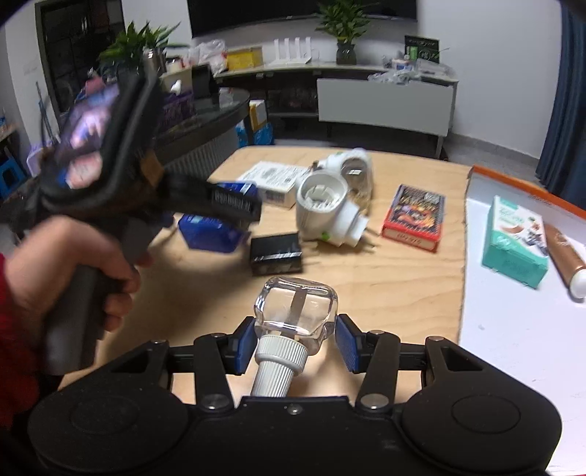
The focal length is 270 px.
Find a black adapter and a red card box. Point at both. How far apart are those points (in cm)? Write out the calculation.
Black adapter: at (277, 254), depth ≈ 22.8 cm
Red card box: at (415, 216), depth ≈ 25.3 cm
Gap across the image ≈ 14.0 cm
Depth gap = 25.3 - 22.8 = 2.5 cm
Distance = √(gap across the image² + depth gap²) = √(14.0² + 2.5²) = 14.2 cm
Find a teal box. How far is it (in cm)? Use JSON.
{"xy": [512, 238], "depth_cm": 19.8}
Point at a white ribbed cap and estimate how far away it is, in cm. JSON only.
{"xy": [281, 355], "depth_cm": 11.1}
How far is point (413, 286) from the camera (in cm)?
21.6
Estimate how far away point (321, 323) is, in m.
0.13
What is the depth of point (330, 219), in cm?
22.6
